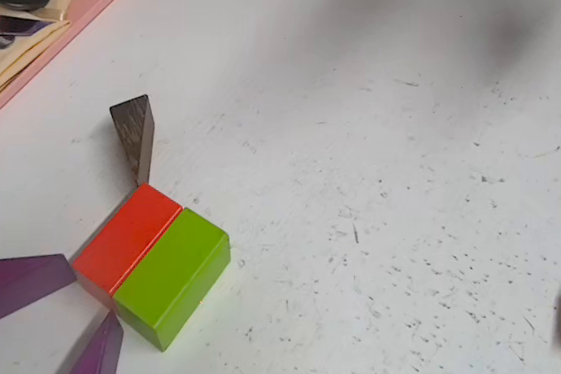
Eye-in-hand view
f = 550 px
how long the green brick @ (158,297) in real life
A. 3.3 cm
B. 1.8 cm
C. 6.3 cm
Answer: C.
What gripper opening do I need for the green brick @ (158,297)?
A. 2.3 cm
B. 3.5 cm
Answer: B.
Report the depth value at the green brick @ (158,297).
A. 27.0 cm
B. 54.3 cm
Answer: A.
